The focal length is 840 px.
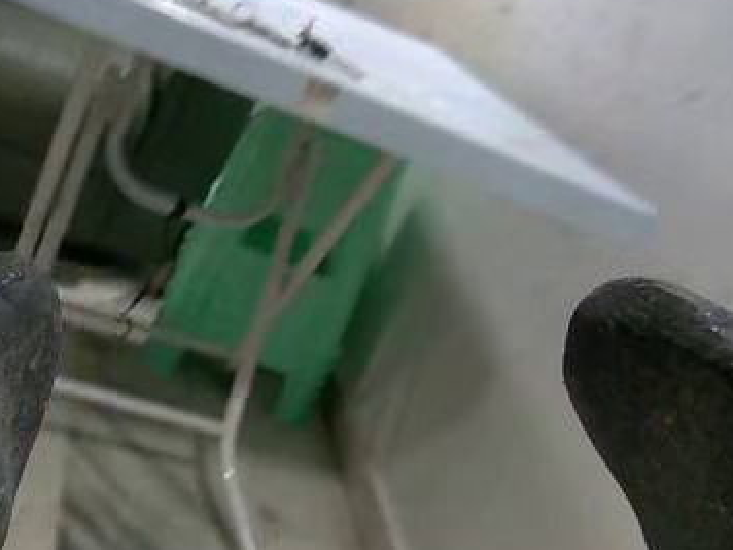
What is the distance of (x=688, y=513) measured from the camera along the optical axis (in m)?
0.087

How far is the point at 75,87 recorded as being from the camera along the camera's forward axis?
0.969m

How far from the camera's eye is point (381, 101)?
31.55 inches

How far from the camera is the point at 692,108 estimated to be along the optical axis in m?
1.062

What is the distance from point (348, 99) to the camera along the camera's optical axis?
79.0cm

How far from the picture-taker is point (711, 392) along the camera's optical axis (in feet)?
0.272

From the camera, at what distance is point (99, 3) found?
69.3 cm

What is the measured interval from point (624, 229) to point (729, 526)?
87.7 cm

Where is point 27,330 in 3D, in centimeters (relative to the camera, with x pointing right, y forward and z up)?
(-3.6, 8.6, -0.6)

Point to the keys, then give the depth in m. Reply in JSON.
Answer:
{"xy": [229, 15], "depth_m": 0.814}

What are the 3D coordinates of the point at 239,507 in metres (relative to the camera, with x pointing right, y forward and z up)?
(-0.184, 1.208, -0.334)

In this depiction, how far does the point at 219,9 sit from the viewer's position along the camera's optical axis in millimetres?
812
